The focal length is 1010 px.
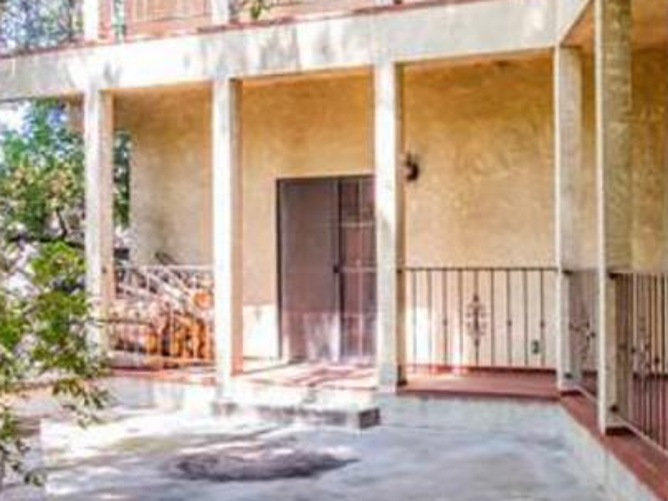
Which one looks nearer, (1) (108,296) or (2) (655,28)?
(2) (655,28)

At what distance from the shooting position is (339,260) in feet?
38.8

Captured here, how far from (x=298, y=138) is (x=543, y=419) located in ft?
15.8

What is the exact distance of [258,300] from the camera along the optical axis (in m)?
12.3

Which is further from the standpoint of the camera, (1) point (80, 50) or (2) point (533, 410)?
(1) point (80, 50)

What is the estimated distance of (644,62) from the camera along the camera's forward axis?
9.54m

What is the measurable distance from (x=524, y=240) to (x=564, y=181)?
2104 millimetres

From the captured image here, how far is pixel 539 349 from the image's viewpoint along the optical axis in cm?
1045

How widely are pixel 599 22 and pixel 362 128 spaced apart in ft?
17.3

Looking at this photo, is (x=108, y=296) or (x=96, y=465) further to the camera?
(x=108, y=296)

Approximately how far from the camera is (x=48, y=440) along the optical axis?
9.57m

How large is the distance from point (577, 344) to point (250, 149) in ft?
17.8

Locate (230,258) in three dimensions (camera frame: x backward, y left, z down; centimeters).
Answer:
(-1053, 101, 6)

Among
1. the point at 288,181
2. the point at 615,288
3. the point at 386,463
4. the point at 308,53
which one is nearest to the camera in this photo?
the point at 615,288

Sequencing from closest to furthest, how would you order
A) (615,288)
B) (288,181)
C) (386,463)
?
1. (615,288)
2. (386,463)
3. (288,181)

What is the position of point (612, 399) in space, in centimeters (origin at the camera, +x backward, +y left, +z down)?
(-658, -184, 98)

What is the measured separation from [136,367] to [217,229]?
2149mm

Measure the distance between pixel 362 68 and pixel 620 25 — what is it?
386 cm

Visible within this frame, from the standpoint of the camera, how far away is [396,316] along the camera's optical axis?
968cm

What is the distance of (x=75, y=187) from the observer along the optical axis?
56.7 ft

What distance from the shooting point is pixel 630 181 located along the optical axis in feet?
21.2

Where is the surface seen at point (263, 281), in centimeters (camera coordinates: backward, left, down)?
(-1227, 79, 35)

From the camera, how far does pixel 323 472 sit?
306 inches
